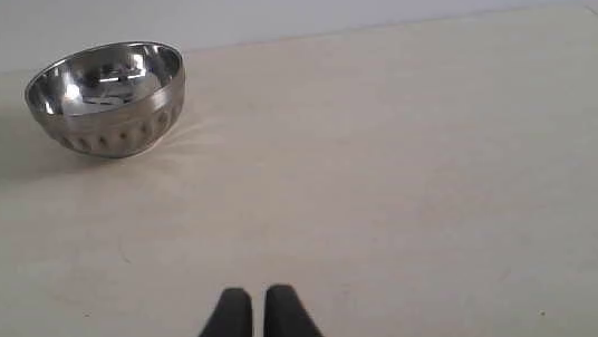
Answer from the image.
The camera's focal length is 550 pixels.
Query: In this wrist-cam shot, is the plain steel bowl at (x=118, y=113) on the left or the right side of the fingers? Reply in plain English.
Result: Left, no doubt.
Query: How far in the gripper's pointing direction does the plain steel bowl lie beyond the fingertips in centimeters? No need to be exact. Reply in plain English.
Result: Around 31 centimetres to go.
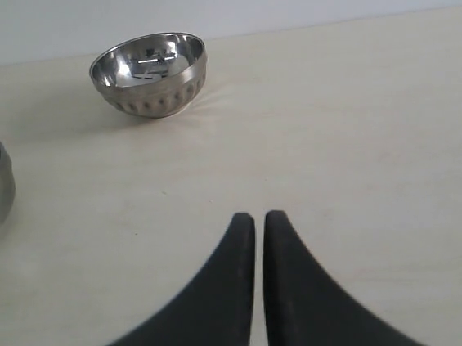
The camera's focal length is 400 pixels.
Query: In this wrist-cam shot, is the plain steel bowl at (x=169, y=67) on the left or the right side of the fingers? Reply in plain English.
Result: Left, no doubt.
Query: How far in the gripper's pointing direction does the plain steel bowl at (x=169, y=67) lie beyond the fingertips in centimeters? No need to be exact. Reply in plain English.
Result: Around 41 centimetres to go.
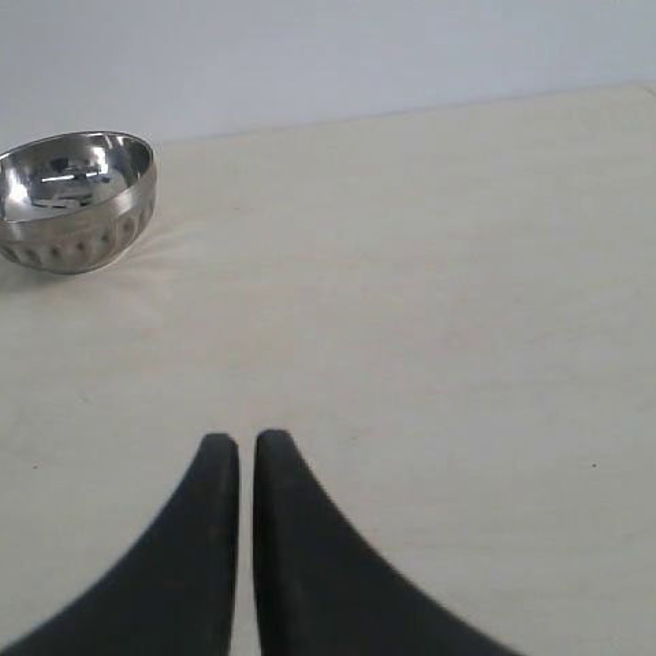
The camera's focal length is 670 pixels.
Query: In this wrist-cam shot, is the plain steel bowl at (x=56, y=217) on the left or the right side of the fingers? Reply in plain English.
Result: Left, no doubt.
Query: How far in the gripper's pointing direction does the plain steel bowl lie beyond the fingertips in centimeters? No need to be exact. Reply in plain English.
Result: Around 31 centimetres to go.
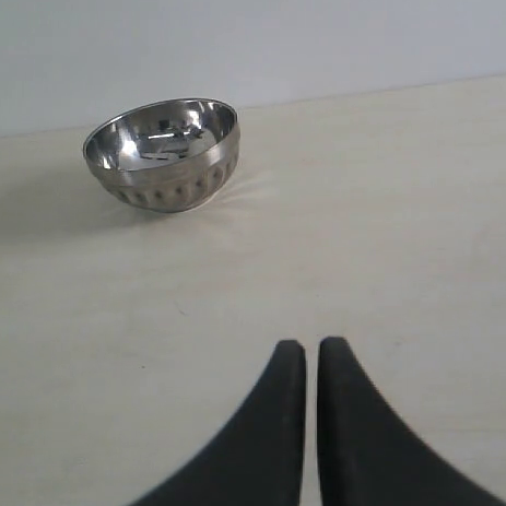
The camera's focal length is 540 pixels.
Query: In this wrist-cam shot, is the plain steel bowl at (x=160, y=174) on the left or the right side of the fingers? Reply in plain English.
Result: Left, no doubt.
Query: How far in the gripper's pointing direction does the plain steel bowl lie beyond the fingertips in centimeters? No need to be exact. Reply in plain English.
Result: Around 31 centimetres to go.
